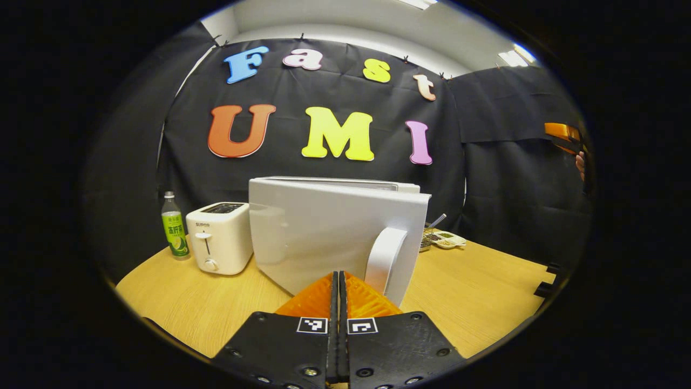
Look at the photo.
Prompt: Work out how far the white toaster located at x=220, y=237 is from the camera's viewpoint. I need it in cm.
Response: 27.5 cm

Prompt: How much farther from the camera is the spot at pixel x=387, y=146 than the white microwave located at x=323, y=227 in cm?
Response: 59.3 cm

Prompt: Looking at this photo, would you say the curved handle located at x=386, y=256 is nearer to the camera than the divided food tray located at x=446, y=239? Yes or no?
Response: yes

